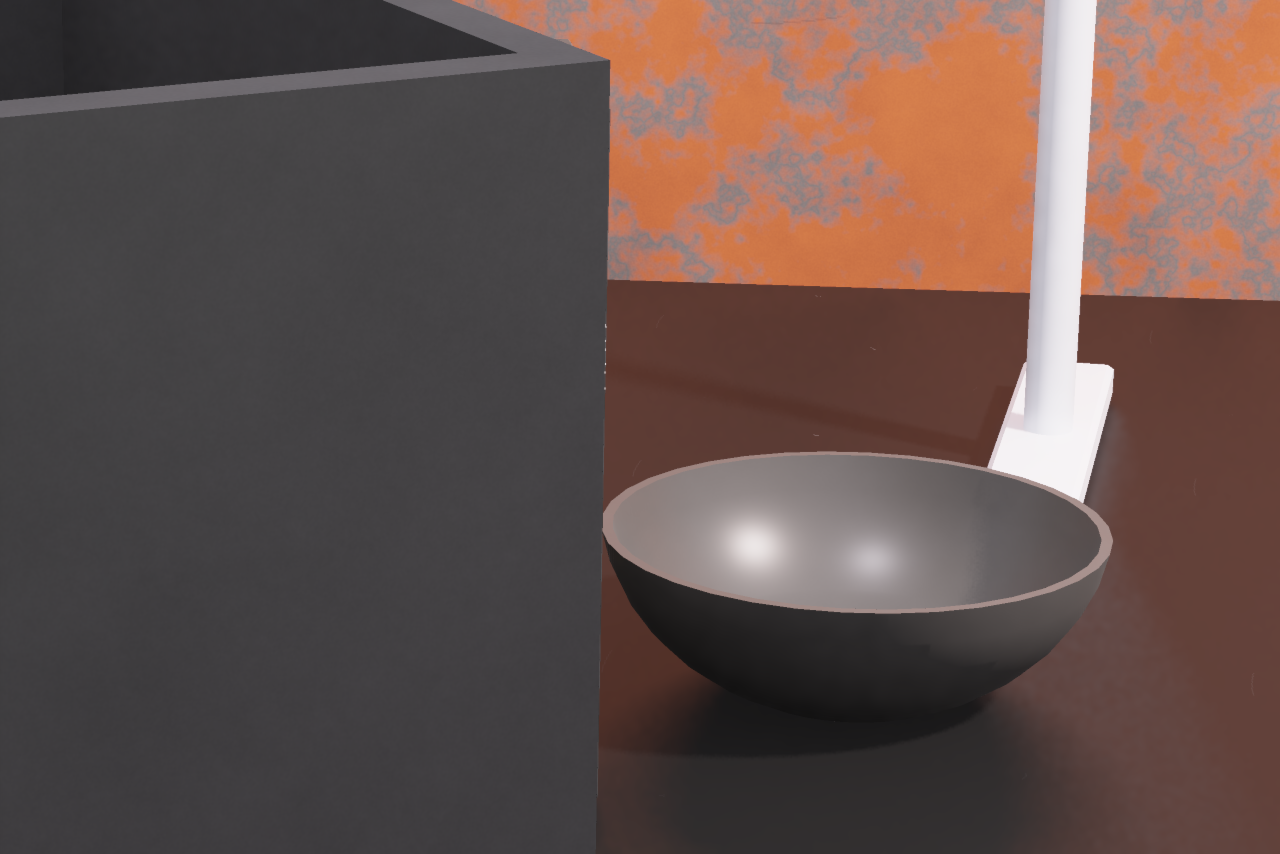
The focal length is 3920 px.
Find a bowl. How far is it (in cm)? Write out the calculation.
Location: (855, 561)
Edge pixels: (622, 587), (1097, 587)
Size in the image = 1097 − 622 = 475 px
True size ≈ 12.2 cm
Depth = focal length × true size ÷ size in the image = 3920 × 12.2 ÷ 475 = 100.7 cm
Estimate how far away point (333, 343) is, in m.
0.727
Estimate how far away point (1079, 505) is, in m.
1.058
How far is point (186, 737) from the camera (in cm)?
73.3
